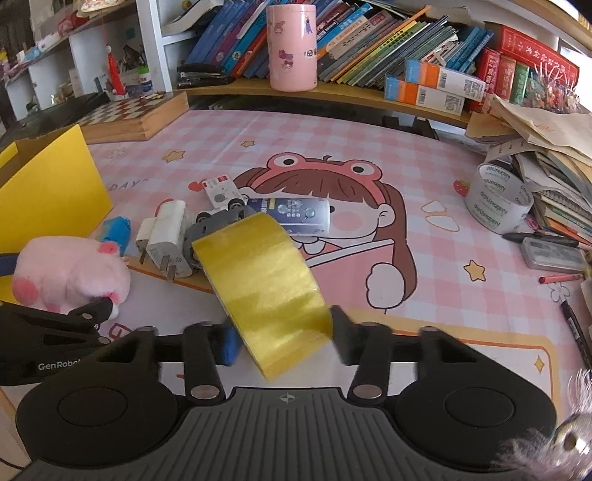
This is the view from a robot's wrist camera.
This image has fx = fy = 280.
If the grey tape roll at column 497, row 199 slid sideways at a constant speed, which way, right or left, would get it out of the photo sooner?
(A) left
(B) right
Answer: B
Which object has less sideways clearance from the picture's left border, the grey tape roll at column 497, row 199 or the yellow tape roll at column 262, row 281?
(A) the yellow tape roll
(B) the grey tape roll
Answer: A
Would tapping the chessboard box at column 130, row 114 from the right move it closer to the middle of the image?
(A) no
(B) yes
Answer: A
Relative to the yellow tape roll at column 262, row 281, does the pink cup belong to the foreground or the background of the shot?
(A) the background
(B) the foreground
Answer: A
With a depth crop keeping only points farther than some threshold, which of the grey tape roll at column 497, row 199 or the pink cup could be kept while the other is removed?
(A) the pink cup
(B) the grey tape roll
Answer: A
